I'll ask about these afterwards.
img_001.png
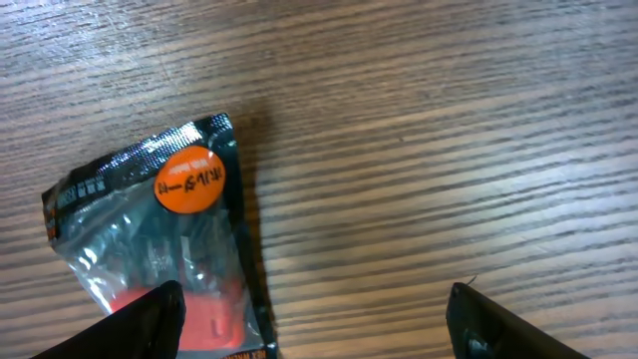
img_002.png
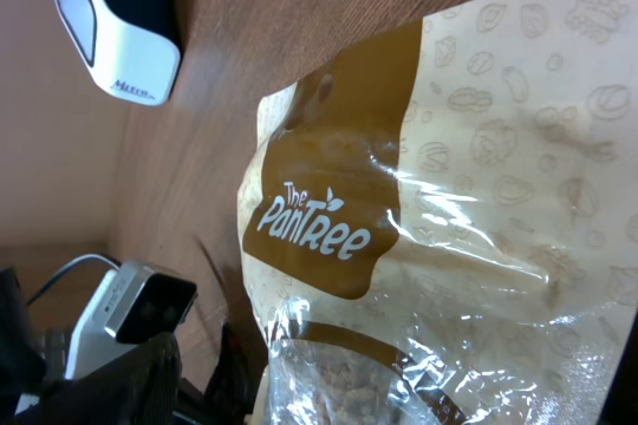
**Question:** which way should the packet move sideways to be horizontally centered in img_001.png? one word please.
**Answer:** right

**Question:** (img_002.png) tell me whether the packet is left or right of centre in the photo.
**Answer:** right

